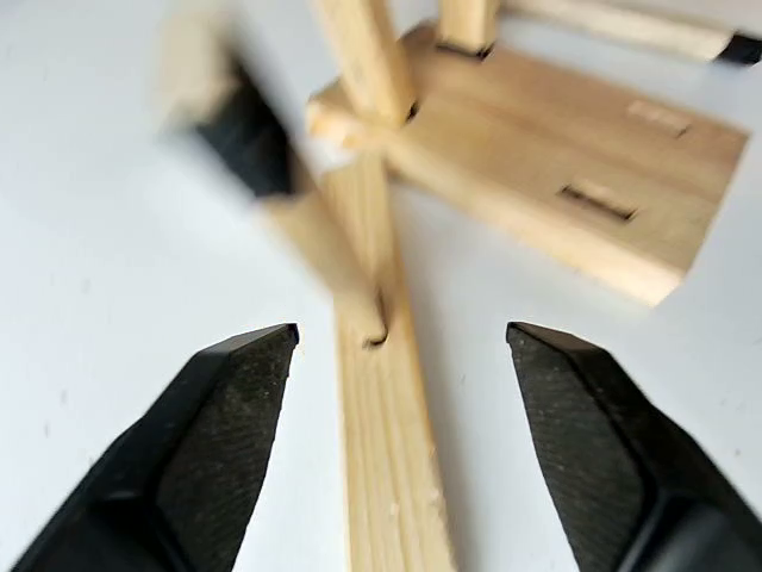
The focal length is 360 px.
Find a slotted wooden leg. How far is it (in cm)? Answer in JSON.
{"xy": [376, 82], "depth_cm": 19.8}
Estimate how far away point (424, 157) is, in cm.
21.0
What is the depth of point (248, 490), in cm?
7.1
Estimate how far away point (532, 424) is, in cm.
8.4
